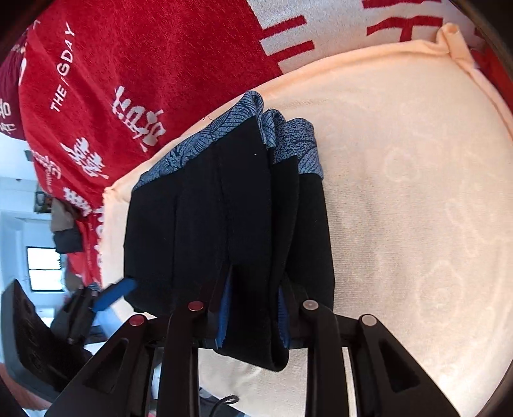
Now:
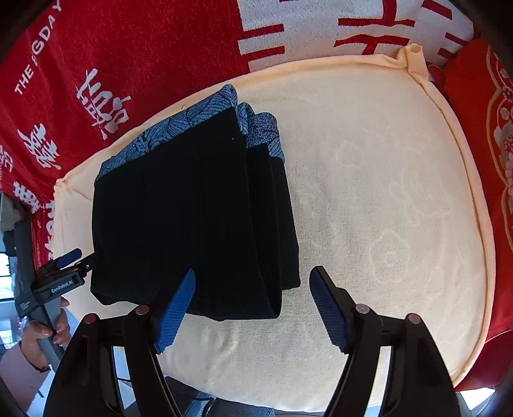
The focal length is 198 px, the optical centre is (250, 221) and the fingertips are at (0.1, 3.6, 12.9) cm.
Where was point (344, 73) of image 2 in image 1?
[387, 65]
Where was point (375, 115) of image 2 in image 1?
[426, 115]
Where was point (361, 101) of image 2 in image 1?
[409, 98]
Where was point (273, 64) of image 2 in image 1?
[306, 62]
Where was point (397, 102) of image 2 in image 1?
[448, 97]
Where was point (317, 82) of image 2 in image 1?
[358, 78]
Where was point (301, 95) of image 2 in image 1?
[341, 95]
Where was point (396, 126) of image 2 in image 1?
[451, 127]
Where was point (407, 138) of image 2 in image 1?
[465, 142]
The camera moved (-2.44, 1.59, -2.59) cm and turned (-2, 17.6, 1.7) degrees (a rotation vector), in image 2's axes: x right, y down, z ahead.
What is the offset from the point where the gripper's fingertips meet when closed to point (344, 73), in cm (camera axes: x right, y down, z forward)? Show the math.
In image 1: (387, 65)
Lens distortion: too large to triangulate
Depth by eye ~ 17.5 cm
Right of the camera ~ 11.8 cm
Down from the camera ~ -18.5 cm
Offset = (right, down, depth) - fingertips = (11.8, -18.5, 17.5) - (0.1, 3.6, 12.9) = (11.7, -22.1, 4.6) cm
Is that point where the fingertips would close? no
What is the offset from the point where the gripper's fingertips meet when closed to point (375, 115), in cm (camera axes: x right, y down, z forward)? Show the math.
In image 1: (426, 115)
Lens distortion: too large to triangulate
Depth by eye ~ 17.3 cm
Right of the camera ~ 14.7 cm
Down from the camera ~ -12.3 cm
Offset = (right, down, depth) - fingertips = (14.7, -12.3, 17.3) - (0.1, 3.6, 12.9) = (14.6, -15.9, 4.4) cm
Is that point where the fingertips would close? no
